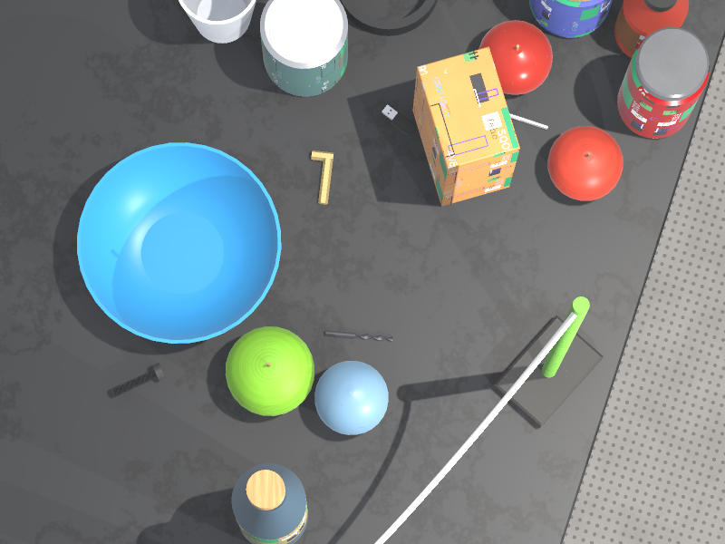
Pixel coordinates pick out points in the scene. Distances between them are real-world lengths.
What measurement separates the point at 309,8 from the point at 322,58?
0.044 meters

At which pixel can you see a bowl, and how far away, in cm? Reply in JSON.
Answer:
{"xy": [178, 243], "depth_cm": 254.9}

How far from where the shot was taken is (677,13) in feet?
8.131

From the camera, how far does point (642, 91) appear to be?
2.441m

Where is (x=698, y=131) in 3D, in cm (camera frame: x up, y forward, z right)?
(16.9, 354.5, 40.3)

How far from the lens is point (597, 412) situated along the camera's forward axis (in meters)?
2.530

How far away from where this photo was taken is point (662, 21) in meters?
2.477

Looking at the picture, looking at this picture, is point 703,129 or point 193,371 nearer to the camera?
point 193,371

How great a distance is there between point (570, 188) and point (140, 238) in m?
0.373

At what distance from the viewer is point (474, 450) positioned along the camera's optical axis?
8.282 feet

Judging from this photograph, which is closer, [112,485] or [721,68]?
[112,485]

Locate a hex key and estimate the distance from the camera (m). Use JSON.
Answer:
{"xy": [325, 173], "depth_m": 2.557}

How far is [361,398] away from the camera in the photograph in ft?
8.101

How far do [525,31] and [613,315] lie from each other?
0.257 m

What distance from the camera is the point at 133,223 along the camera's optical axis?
254.8 cm

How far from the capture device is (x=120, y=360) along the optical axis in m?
2.536

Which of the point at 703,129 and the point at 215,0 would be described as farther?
the point at 703,129

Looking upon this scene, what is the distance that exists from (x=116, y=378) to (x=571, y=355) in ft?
1.281

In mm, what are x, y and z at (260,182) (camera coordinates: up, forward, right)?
(76, 2507, -87)
